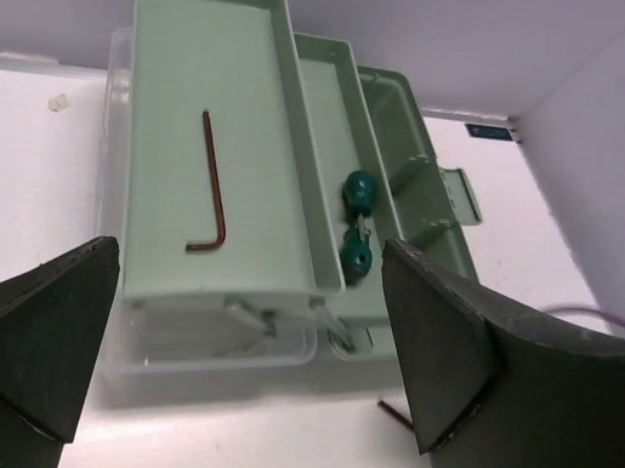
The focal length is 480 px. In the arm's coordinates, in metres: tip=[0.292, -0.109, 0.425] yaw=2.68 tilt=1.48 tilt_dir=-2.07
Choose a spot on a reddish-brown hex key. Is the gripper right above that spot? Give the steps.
Reddish-brown hex key: pixel (194, 245)
Spot straight below the gripper: (123, 426)
Offset right in the image ≈ 0.020 m
Offset up in the image ≈ 0.110 m
Image right, in the arm's axes = (cos(yaw), sin(yaw)) = (cos(2.68), sin(2.68)) = (-0.895, 0.445)
Image up, in the arm's axes = (-sin(yaw), cos(yaw)) = (-0.445, -0.895)
Move = offset right × image right + offset up × image up = 0.020 × (-0.895, 0.445) + 0.110 × (-0.445, -0.895) = (-0.067, -0.090) m
Target = tip + move = (0.292, -0.109) + (-0.067, -0.090) = (0.225, -0.199) m
Length of the move = √((-0.067)² + (-0.090)²) = 0.112 m
Lined up (within 0.02 m)? 0.112 ≥ 0.02, so no
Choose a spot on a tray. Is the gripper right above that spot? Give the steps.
Tray: pixel (214, 35)
Spot straight below the gripper: (123, 426)
Offset right in the image ≈ 0.018 m
Offset up in the image ≈ 0.365 m
Image right, in the arm's axes = (cos(yaw), sin(yaw)) = (cos(2.68), sin(2.68)) = (-0.895, 0.445)
Image up, in the arm's axes = (-sin(yaw), cos(yaw)) = (-0.445, -0.895)
Move = offset right × image right + offset up × image up = 0.018 × (-0.895, 0.445) + 0.365 × (-0.445, -0.895) = (-0.179, -0.319) m
Target = tip + move = (0.292, -0.109) + (-0.179, -0.319) = (0.113, -0.428) m
Length of the move = √((-0.179)² + (-0.319)²) = 0.366 m
Lined up (within 0.02 m)? 0.366 ≥ 0.02, so no
